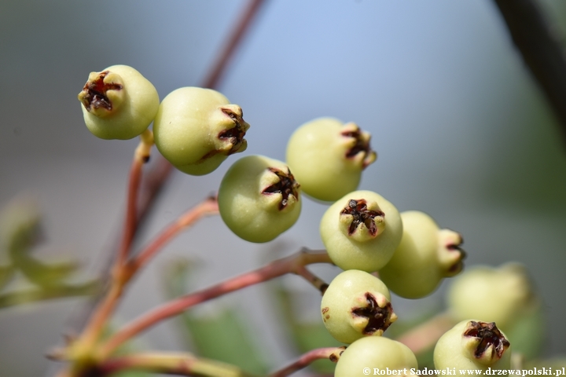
The depth of the twig at column 213, row 293 is 0.079 meters.
The straight-line distance between the unripe fruit at column 198, row 129 and the twig at column 213, row 293 is 0.018 meters.
